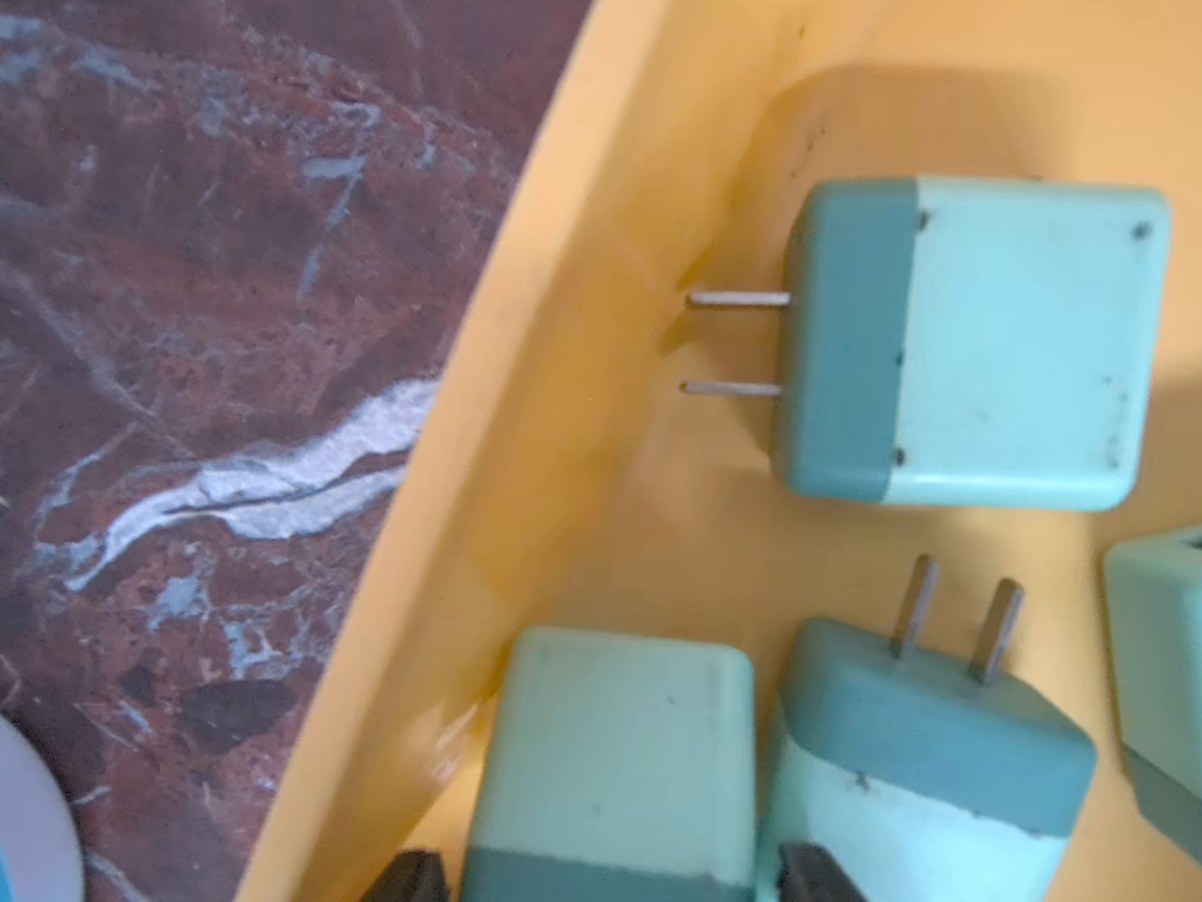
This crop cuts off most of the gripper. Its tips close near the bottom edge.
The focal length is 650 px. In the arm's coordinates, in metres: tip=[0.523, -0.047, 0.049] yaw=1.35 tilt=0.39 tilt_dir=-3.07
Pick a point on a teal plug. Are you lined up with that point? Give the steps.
Teal plug: pixel (969, 299)
Going straight down, the gripper lands at: (609, 881)
Error right in the picture ~ 0.047 m
Error up in the picture ~ 0.078 m
Picture right, in the arm's axes = (cos(yaw), sin(yaw)) = (cos(1.35), sin(1.35)) = (0.219, 0.976)
Picture up, in the arm's axes = (-sin(yaw), cos(yaw)) = (-0.976, 0.219)
Move = error right * picture right + error up * picture up = 0.047 * (0.219, 0.976) + 0.078 * (-0.976, 0.219) = (-0.066, 0.063) m
New position = tip + move = (0.523, -0.047) + (-0.066, 0.063) = (0.457, 0.016) m
Length of the move = sqrt((-0.066)**2 + 0.063**2) = 0.091 m
Lined up (within 0.02 m)? 0.091 >= 0.02, so no
